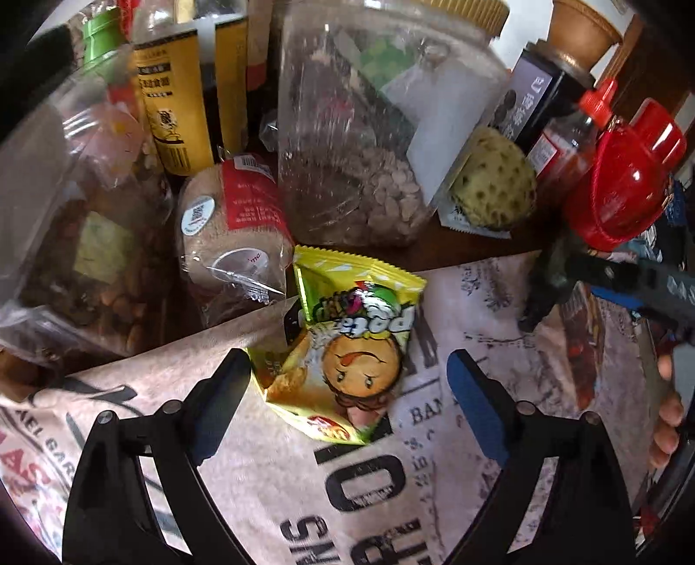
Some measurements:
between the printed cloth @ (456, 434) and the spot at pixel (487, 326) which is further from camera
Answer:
the spot at pixel (487, 326)
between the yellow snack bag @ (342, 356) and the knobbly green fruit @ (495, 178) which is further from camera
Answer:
the knobbly green fruit
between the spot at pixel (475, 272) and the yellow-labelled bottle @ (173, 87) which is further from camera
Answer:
the spot at pixel (475, 272)
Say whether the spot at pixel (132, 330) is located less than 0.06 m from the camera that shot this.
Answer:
no
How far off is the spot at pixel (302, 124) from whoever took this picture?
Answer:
8.9 cm
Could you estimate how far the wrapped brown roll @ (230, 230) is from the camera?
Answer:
9.8 cm
